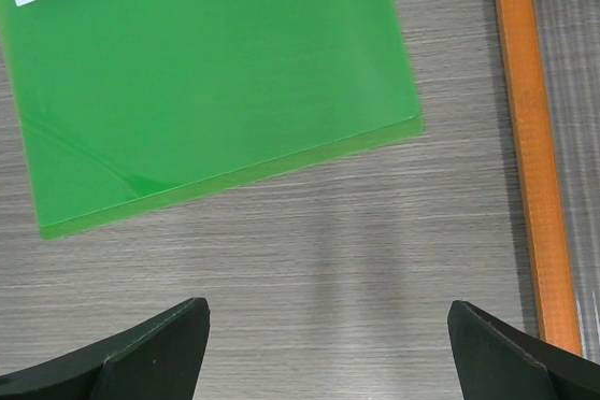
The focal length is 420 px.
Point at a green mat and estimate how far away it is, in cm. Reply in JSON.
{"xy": [203, 97], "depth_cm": 31.8}
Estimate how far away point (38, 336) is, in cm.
33.1
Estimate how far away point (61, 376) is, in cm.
7.7
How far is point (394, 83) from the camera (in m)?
0.295
